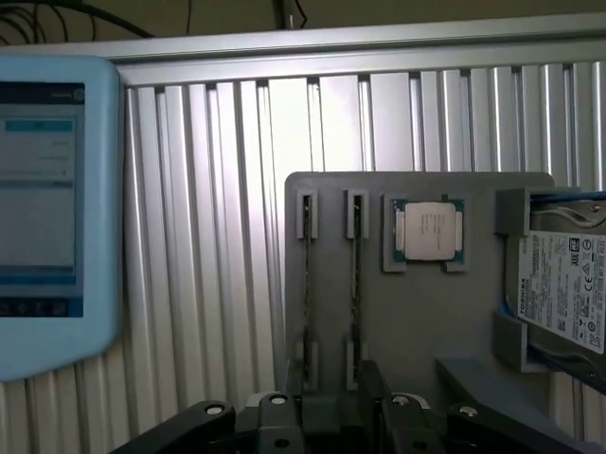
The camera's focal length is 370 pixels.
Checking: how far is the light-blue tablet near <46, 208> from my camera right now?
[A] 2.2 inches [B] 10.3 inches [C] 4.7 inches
B
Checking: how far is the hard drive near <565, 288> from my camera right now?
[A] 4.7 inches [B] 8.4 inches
B
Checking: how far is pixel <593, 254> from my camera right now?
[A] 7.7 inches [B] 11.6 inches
A
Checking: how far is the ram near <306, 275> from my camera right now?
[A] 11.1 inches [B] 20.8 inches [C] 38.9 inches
A
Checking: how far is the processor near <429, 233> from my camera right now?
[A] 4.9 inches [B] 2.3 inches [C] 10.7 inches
C
